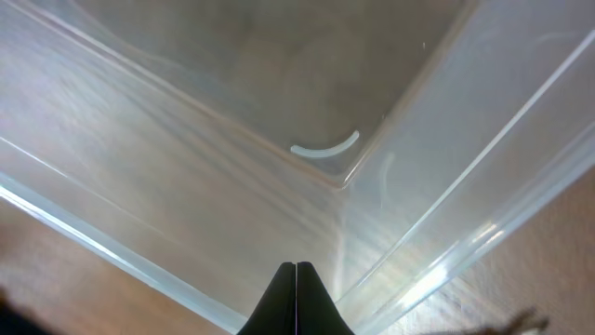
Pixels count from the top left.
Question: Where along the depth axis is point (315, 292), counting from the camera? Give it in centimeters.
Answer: 7.2 cm.

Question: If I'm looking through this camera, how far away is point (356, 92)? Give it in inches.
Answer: 6.1 in.

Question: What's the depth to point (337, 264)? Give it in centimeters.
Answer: 20.1 cm.

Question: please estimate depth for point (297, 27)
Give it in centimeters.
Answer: 15.0 cm.

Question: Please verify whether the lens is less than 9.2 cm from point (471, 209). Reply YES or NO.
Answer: NO.

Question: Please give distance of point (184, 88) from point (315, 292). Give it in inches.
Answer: 5.8 in.

